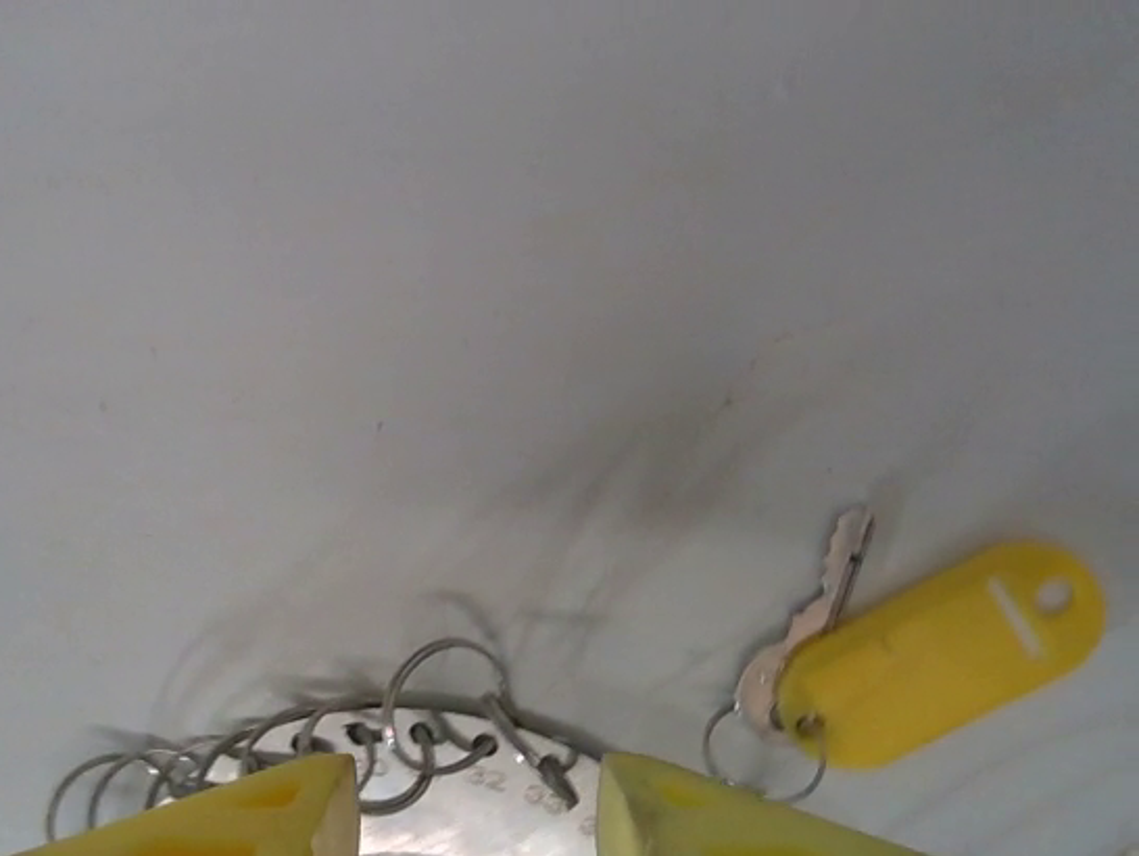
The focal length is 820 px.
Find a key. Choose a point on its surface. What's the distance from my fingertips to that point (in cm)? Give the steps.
Where the fingertips would meet: pixel (479, 794), depth ≈ 9.4 cm
Key: pixel (756, 687), depth ≈ 13.3 cm
Ahead = object depth - fingertip depth = 13.3 - 9.4 = 3.9 cm
Right of the fingertips ≈ 4.6 cm
Down from the fingertips ≈ -0.3 cm
Total distance = √(ahead² + right² + down²) = √(3.9² + 4.6² + (-0.3)²) = 6.0 cm
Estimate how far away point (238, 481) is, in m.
0.146
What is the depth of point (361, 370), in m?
0.138
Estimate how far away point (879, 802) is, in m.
0.131
